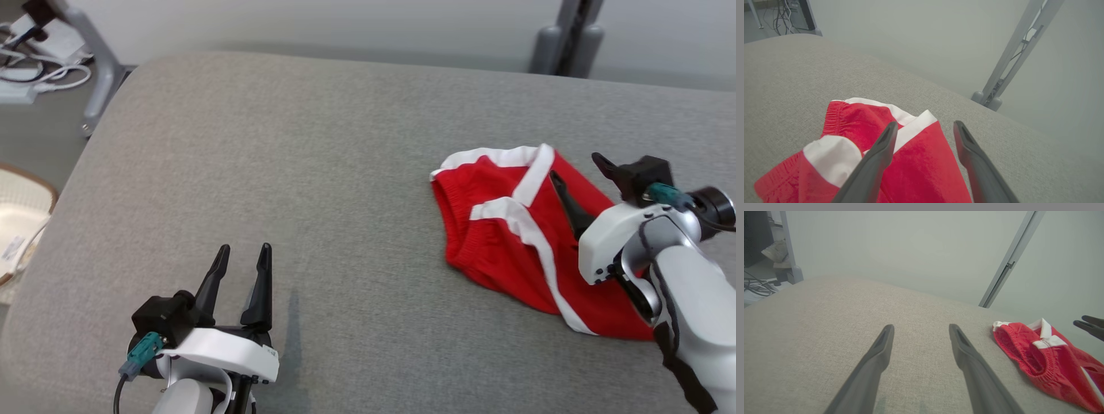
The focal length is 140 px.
Operator: Looking at this photo, what's the depth of the garment at (1042, 357)? No need to be exact.
Robot: About 9 inches.
Operator: How far away does the point at (1068, 225) sit from the point where this was shot? No need to be exact.
Robot: About 22 inches.
Operator: depth from camera for the point at (909, 365)
No need to be exact.
Robot: About 8 inches.
Operator: How far is it from the garment at (1042, 357) over to the point at (765, 261)? No need to be exact.
Robot: About 71 inches.
Operator: What's the depth to the point at (765, 261)? No need to be exact.
Robot: About 43 inches.
Operator: Say the depth of the point at (1052, 307). No need to be exact.
Robot: About 30 inches.
Operator: Would you say the point at (806, 222) or the point at (820, 358) is farther from the camera?
Robot: The point at (806, 222).
Operator: How far does the camera sit from the point at (971, 234)? No need to be exact.
Robot: About 23 inches.
